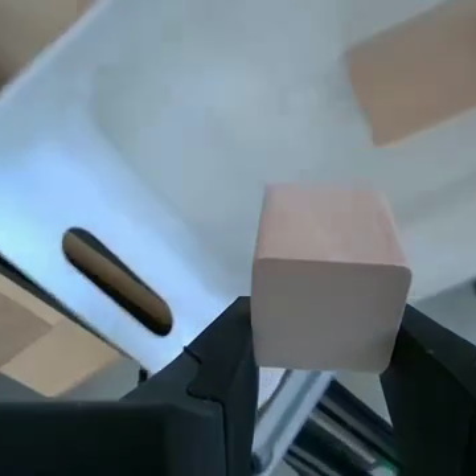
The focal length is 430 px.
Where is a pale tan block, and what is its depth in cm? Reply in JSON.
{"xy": [329, 270], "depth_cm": 7.8}
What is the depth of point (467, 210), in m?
0.221
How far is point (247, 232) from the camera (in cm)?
23.6
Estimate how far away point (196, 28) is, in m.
0.174
